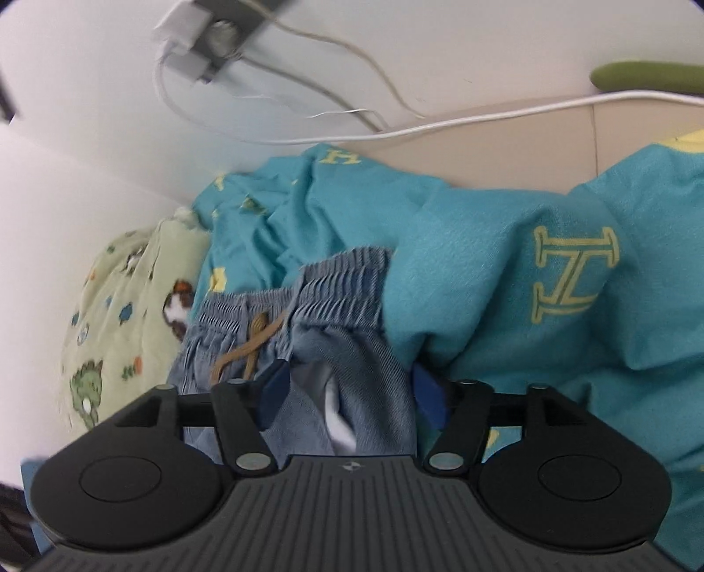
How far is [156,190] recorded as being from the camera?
103.0 cm

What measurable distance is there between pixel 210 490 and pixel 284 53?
0.378m

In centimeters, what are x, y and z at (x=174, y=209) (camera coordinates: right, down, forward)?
(-70.7, -30.4, 112.8)

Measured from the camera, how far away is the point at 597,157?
0.583 ft

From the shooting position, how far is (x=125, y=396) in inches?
21.88

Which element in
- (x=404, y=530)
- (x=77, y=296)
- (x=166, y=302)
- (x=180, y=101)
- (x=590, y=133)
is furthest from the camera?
(x=77, y=296)

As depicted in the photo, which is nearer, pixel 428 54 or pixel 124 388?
pixel 428 54

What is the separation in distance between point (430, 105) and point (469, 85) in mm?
57

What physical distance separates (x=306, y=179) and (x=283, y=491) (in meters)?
0.305

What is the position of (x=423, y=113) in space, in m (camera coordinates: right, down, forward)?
(0.078, -0.196, 0.328)

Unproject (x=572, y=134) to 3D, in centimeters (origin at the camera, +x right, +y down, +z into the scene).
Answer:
(17.2, -12.0, 19.6)

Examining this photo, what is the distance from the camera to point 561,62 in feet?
0.616

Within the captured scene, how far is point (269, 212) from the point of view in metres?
0.394

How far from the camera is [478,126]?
26.3cm

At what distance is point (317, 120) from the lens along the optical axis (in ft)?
1.326

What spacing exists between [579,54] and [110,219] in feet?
4.464

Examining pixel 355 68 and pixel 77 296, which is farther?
pixel 77 296

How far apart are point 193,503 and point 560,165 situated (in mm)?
273

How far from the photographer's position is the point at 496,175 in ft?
0.777

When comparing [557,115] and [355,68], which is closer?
[557,115]

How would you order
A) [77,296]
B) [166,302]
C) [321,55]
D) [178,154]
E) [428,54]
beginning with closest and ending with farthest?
[428,54], [321,55], [166,302], [178,154], [77,296]

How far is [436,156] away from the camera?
0.287 metres

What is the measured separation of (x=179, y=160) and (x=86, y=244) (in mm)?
637
